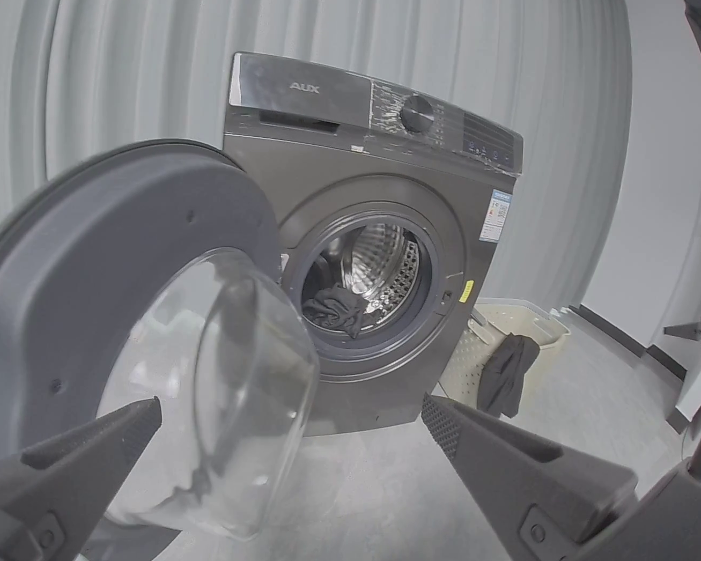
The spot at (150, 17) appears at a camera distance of 48.1 centimetres.
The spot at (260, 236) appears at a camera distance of 29.9 centimetres.
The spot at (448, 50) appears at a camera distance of 88.1 centimetres.
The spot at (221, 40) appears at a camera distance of 60.8 centimetres.
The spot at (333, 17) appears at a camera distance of 71.2 centimetres.
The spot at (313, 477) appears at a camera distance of 62.2 centimetres.
